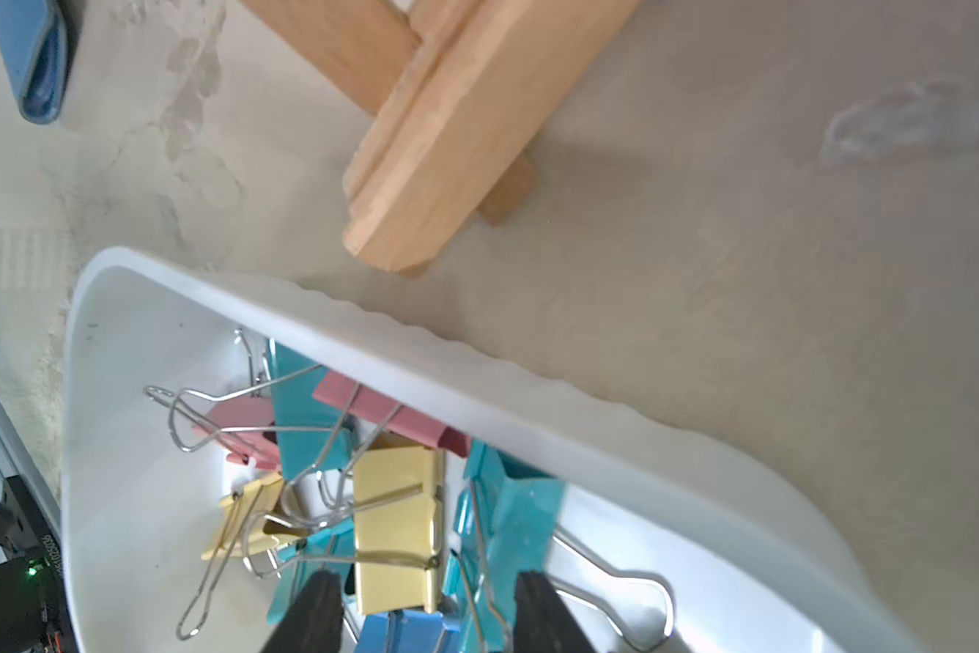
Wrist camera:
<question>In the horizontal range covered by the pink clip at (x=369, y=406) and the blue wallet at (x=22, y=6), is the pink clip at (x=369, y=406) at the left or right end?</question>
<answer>right</answer>
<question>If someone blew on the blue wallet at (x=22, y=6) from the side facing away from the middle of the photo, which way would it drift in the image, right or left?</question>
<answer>right</answer>
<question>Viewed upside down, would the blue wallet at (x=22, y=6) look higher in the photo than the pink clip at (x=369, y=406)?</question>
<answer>no</answer>
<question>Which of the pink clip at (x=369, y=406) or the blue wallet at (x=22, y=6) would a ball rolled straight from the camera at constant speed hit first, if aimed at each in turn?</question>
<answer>the pink clip</answer>
